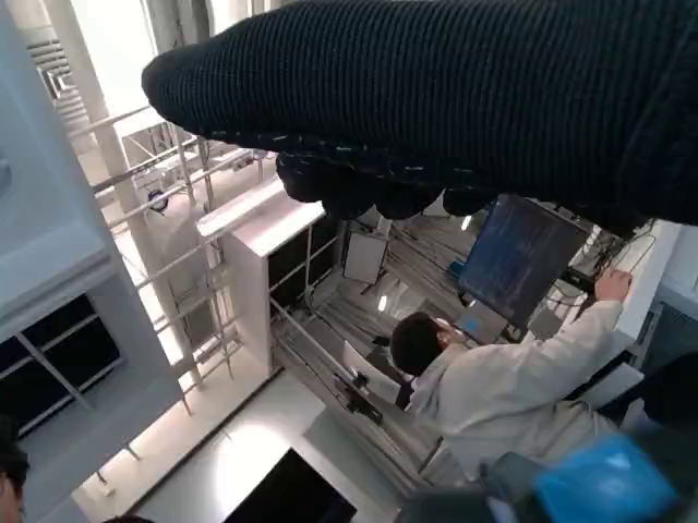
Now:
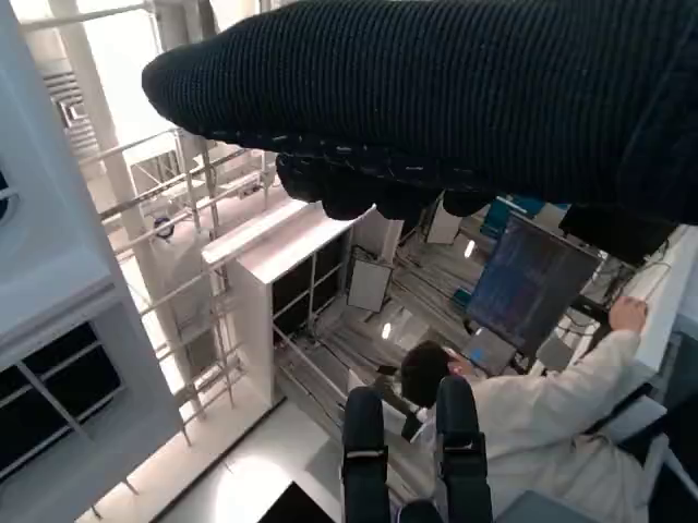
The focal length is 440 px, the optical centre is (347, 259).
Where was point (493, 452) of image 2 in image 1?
[477, 417]
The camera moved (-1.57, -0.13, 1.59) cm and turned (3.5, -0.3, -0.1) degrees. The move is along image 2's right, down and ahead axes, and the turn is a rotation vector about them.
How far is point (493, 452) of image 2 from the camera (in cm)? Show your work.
Match in image 1: (477, 417)
Lens distortion: small
Corrected for the turn = (477, 417) rotated by (-3.5, 0.3, 0.1) degrees = (482, 449)
Disparity in x = 482 - 493 = -11 px
Pixels from centre = 482 - 347 = 135 px
Depth = (focal length × move right - pixels from centre × move ahead) / disparity = (440 × (-1.57) - 135 × 1.59) / (-11) = (-690.8 - 214.65) / (-11) = -905.45 / (-11) = 82.3 cm
